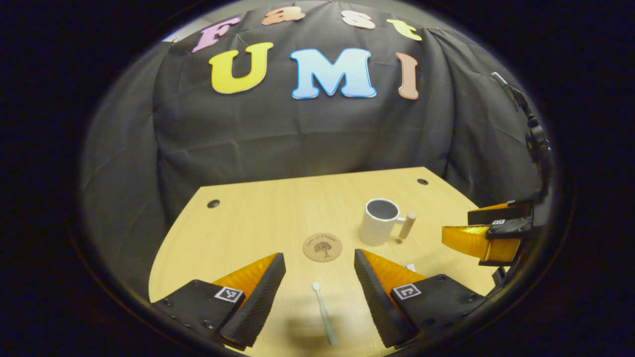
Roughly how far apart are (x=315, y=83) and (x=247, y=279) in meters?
0.747

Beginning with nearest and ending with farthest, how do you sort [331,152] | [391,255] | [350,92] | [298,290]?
[298,290], [391,255], [350,92], [331,152]

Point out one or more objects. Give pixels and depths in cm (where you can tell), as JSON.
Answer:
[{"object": "toothbrush", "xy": [325, 313]}, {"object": "desk", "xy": [258, 218], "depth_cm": 44.7}]

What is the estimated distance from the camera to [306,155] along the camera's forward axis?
0.744m

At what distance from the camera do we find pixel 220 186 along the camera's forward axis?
61.9 centimetres

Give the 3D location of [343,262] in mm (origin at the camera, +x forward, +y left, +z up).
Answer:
(313, -60, -205)

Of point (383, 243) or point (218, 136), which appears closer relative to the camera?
point (383, 243)

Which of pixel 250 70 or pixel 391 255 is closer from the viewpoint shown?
pixel 391 255

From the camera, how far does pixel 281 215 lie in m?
0.459

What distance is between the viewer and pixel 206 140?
0.636m

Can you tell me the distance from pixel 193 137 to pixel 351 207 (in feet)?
2.779

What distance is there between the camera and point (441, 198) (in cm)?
48.8

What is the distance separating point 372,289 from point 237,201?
0.552 m

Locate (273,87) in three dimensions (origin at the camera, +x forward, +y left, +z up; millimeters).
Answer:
(564, 194, 477)

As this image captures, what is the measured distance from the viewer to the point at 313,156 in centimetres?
75.0

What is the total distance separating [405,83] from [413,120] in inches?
9.11

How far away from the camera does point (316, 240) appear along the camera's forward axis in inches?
14.69

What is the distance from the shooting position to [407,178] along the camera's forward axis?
63.7cm
